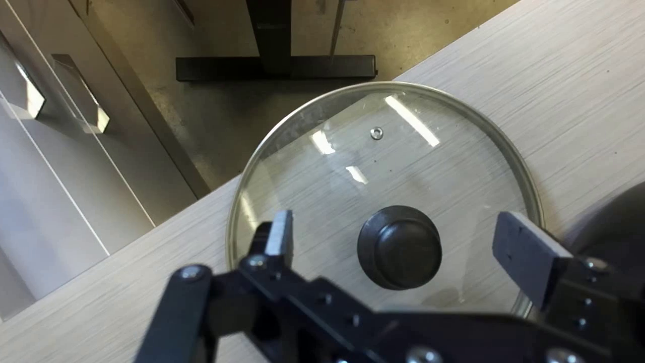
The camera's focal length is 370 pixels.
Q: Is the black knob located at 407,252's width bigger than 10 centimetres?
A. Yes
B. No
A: B. No
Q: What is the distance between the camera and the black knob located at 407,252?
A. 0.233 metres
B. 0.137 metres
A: A. 0.233 metres
